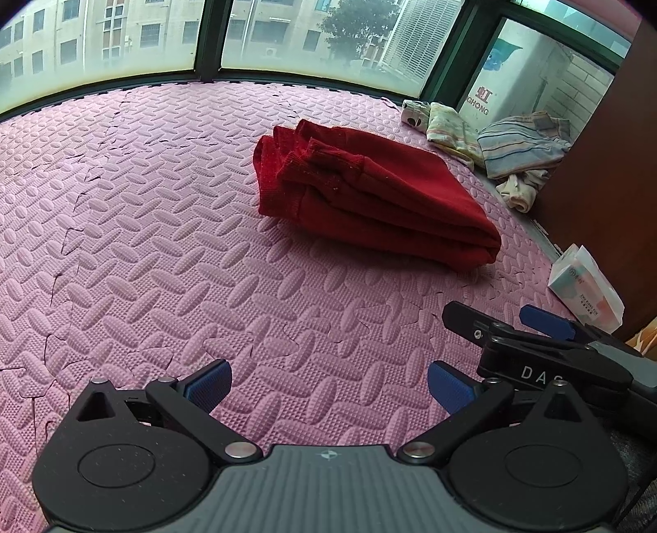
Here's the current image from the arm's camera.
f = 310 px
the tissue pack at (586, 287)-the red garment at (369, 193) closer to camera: red garment
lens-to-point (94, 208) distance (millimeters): 223
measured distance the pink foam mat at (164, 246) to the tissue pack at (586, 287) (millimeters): 467
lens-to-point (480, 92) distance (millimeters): 817
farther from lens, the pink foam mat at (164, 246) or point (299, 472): pink foam mat at (164, 246)
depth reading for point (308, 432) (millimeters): 167
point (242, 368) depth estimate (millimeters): 182
